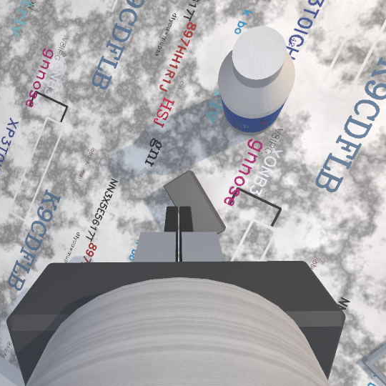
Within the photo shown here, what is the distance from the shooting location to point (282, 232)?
25.8 cm

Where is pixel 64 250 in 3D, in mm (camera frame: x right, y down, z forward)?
(-145, 64, 298)

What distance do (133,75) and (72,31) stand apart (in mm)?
90

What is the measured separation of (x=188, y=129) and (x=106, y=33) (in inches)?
5.46

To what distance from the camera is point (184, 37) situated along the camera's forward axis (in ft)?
0.890

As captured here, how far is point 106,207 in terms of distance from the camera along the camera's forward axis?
28.9cm

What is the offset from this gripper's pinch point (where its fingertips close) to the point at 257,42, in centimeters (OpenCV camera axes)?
(4.6, -10.2, -1.7)

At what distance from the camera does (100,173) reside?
0.949ft

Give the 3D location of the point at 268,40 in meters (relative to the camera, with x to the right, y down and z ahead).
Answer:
(0.043, -0.086, 0.152)

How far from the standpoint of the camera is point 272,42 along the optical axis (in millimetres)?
152

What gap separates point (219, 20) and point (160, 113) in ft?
0.348

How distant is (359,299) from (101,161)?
28.6cm

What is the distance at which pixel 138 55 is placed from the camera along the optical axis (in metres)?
0.280

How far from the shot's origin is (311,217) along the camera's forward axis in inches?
9.97

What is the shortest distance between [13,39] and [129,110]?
170 millimetres

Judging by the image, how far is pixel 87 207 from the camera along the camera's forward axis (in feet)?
0.960

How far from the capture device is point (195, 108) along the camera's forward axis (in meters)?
0.270

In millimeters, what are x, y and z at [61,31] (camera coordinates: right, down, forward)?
(-146, -179, 295)

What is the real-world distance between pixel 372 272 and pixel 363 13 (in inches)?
9.12
